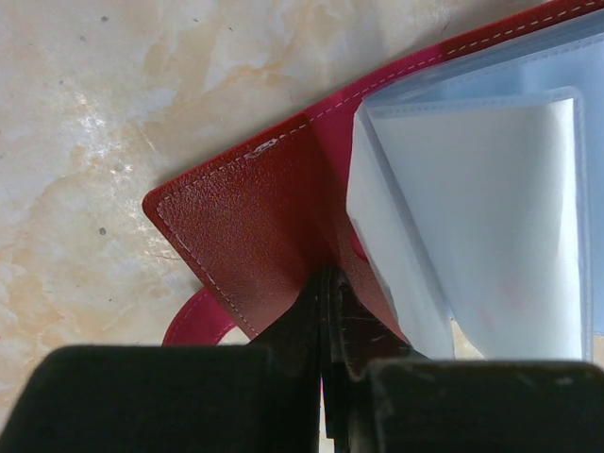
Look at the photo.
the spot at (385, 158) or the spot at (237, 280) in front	the spot at (385, 158)
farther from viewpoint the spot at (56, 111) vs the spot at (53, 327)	the spot at (53, 327)
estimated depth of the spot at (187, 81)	5in
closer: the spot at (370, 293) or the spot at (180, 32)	the spot at (180, 32)
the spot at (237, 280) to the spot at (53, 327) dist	3in
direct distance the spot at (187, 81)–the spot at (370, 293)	4in
